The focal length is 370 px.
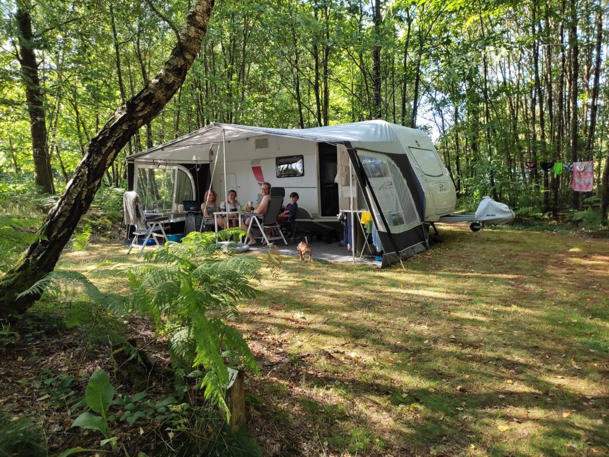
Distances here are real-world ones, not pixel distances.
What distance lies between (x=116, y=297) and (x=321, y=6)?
1127cm

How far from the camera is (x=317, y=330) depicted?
331 centimetres

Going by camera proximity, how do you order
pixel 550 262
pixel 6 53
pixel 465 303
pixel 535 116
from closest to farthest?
1. pixel 465 303
2. pixel 550 262
3. pixel 6 53
4. pixel 535 116

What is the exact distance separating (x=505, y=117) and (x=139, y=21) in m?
10.5

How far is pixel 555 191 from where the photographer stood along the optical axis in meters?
9.81

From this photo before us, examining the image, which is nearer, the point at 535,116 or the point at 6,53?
the point at 6,53

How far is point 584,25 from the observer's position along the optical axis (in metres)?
8.17

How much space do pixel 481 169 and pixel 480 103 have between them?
2221 millimetres

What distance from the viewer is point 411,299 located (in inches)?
162

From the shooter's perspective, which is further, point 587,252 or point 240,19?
point 240,19

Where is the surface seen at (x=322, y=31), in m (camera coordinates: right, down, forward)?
(0.52, -5.64, 10.48)

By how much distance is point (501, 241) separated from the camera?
761cm

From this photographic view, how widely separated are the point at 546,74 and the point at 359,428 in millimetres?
11691

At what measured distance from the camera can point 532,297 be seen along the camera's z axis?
4113 mm

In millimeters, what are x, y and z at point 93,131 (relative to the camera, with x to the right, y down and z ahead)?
(-8949, -4116, 15508)

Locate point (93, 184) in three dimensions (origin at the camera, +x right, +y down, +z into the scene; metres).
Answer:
(-1.39, -0.29, 2.42)

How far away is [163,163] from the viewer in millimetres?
9336

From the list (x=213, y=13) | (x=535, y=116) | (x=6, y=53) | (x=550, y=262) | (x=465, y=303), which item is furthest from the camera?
(x=535, y=116)

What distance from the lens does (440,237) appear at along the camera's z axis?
26.9 feet

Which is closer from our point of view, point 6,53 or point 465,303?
point 465,303

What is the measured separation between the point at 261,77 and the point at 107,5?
7708 millimetres

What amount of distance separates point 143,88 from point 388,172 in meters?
4.69

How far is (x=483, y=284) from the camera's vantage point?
4664 millimetres
